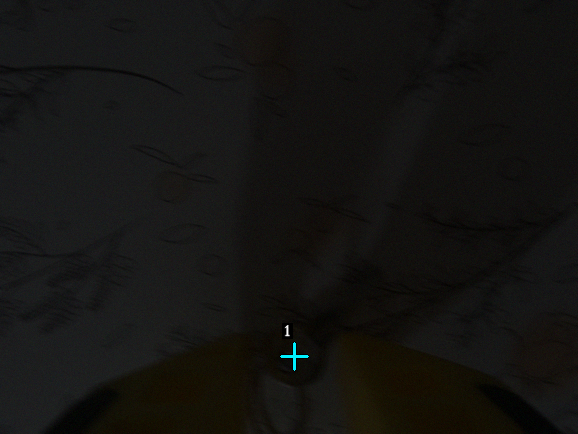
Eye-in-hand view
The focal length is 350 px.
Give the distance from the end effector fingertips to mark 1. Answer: Approximately 1.0 centimeters.
